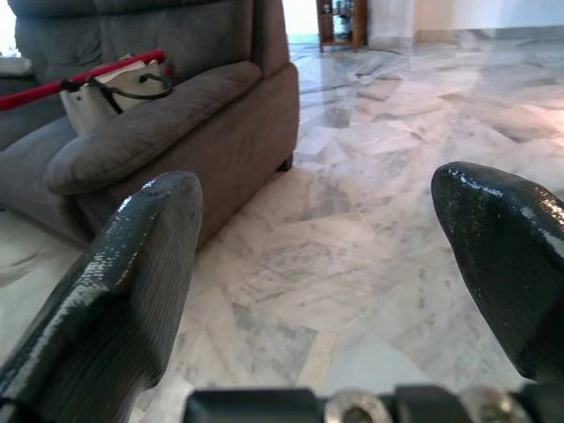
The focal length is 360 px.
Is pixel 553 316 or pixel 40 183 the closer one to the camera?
pixel 553 316

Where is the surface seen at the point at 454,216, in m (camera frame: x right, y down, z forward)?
(0.043, 0.002, 0.088)

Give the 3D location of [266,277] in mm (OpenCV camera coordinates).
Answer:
(-42, 222, 1148)

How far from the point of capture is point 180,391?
901 mm

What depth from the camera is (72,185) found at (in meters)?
0.853

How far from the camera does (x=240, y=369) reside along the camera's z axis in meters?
0.921

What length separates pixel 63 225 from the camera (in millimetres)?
1020

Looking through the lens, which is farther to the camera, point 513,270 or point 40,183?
point 40,183

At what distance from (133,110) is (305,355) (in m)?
0.788

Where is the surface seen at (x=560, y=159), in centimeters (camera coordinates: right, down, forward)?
(110.5, -18.8, 140.2)

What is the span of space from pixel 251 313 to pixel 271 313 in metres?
0.060

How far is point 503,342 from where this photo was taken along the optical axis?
7.4 centimetres

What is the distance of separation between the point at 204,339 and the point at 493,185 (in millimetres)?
1033

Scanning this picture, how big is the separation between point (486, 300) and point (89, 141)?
3.129ft

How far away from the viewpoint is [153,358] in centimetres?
7.0

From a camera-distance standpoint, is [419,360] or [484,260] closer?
[484,260]

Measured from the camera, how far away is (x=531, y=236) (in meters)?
0.063

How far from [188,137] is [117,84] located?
277 mm

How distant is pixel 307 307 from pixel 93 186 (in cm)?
64.8

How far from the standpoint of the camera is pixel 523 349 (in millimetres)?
68

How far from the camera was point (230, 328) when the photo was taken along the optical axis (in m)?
1.021
